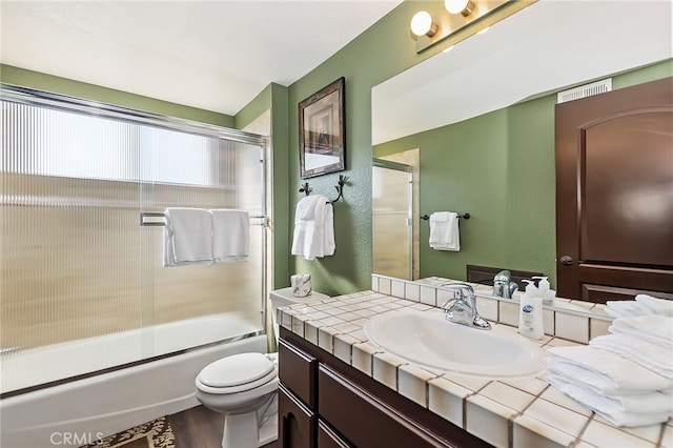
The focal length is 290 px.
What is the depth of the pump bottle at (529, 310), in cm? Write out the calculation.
Endpoints: (531, 281), (531, 338)
True span ≈ 17.6 cm
Apparent span = 338 − 281 = 57 px
Depth = focal length × true span / apparent span = 290 × 17.6 / 57 = 89.5 cm
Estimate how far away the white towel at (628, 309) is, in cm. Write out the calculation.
Endpoints: (605, 311), (648, 309)
True span ≈ 11.8 cm
Apparent span = √((648 − 605)² + (311 − 309)²) = 43 px
Depth = focal length × true span / apparent span = 290 × 11.8 / 43 = 79.6 cm
